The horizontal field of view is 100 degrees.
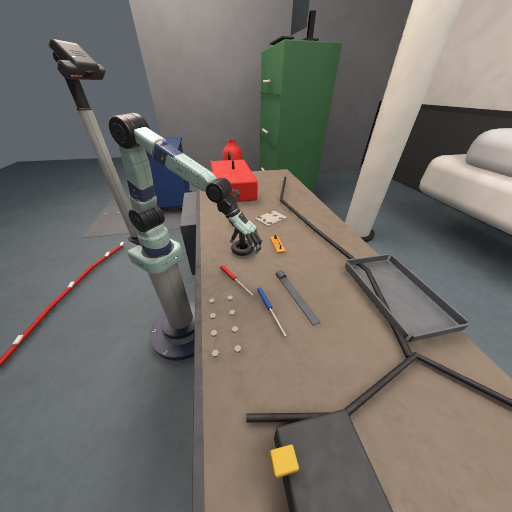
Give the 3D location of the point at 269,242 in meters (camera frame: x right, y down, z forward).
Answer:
(0.077, -0.077, 1.216)

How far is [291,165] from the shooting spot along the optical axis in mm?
2904

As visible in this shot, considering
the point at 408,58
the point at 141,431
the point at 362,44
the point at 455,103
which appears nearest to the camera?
the point at 141,431

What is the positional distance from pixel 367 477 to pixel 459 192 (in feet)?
9.147

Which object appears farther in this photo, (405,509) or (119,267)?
(119,267)

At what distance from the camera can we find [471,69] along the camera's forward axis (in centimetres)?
292.7

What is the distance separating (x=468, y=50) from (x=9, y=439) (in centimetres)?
598.9

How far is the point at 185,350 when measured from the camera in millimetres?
1469

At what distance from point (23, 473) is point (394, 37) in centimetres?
631.1

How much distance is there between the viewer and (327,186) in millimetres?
4052

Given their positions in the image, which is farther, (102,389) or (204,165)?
(204,165)

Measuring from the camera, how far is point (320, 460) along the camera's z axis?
1.449 feet

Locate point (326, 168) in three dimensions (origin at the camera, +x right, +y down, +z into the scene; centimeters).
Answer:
(155.3, -192.8, 467.4)

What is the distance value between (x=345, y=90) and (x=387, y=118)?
2659 millimetres

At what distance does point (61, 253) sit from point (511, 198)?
4.413 metres

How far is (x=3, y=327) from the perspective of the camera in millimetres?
1646

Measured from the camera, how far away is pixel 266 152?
3239 mm

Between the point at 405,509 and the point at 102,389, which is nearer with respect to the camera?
the point at 405,509

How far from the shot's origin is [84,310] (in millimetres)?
1777

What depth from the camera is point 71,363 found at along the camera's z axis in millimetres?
1438

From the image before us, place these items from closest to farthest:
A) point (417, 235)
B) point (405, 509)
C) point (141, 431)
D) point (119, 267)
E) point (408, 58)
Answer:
1. point (405, 509)
2. point (141, 431)
3. point (408, 58)
4. point (119, 267)
5. point (417, 235)

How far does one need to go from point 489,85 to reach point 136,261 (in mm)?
4613

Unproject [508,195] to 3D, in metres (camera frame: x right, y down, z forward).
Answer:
(2.169, -0.520, 1.822)
